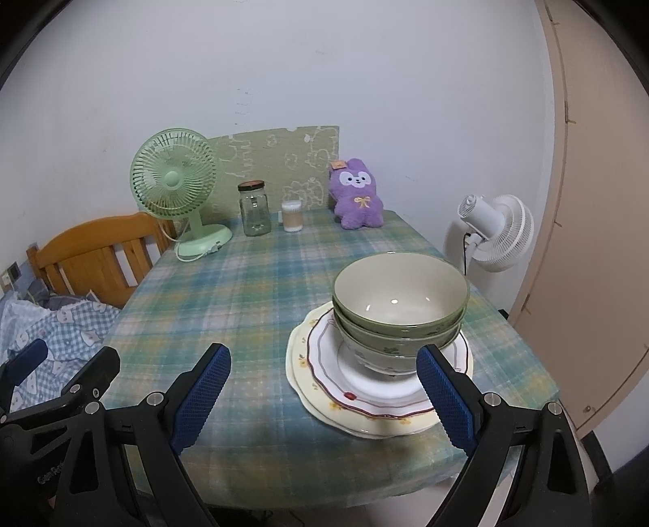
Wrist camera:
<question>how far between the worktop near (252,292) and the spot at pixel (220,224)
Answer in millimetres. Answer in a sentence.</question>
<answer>The straight-line distance between the worktop near (252,292) and the spot at pixel (220,224) is 412 mm.</answer>
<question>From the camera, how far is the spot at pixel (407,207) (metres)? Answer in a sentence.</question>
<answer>The distance from the camera to the spot at pixel (407,207) is 0.802 m.</answer>
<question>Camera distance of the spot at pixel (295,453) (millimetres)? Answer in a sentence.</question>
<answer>The z-distance from the camera to the spot at pixel (295,453) is 200 mm.</answer>
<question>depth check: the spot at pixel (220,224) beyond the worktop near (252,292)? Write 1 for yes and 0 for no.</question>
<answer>1</answer>
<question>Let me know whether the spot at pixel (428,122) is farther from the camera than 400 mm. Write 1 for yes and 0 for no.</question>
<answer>1</answer>
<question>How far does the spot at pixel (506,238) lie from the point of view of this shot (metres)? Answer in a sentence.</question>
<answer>The depth of the spot at pixel (506,238) is 0.626 m.</answer>
